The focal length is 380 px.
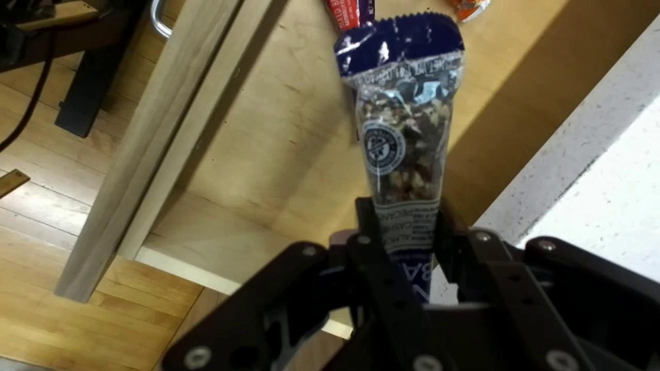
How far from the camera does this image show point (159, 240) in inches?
10.40

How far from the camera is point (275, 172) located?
337 mm

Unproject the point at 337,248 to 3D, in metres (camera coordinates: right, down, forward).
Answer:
(0.002, 0.023, 0.130)

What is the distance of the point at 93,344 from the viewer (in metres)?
1.30

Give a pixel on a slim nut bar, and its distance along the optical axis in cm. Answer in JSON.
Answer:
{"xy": [407, 144], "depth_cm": 13.3}

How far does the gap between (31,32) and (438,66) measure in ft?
1.07

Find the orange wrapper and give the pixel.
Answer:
(471, 7)

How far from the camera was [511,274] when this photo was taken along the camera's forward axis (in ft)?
0.32

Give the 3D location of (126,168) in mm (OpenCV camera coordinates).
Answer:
(-114, -7, 207)

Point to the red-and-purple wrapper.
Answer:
(353, 10)

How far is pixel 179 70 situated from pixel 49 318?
143.9 centimetres

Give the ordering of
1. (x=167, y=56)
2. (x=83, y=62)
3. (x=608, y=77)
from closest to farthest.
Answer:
(x=167, y=56), (x=608, y=77), (x=83, y=62)

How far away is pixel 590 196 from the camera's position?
0.20 meters

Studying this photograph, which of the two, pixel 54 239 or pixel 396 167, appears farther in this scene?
pixel 54 239

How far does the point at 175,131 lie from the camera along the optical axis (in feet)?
0.70

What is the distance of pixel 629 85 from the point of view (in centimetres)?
19.1

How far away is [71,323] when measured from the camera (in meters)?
1.25

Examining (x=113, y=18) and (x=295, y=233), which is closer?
(x=295, y=233)

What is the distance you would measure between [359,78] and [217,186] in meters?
0.24

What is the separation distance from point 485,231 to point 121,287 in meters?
1.35
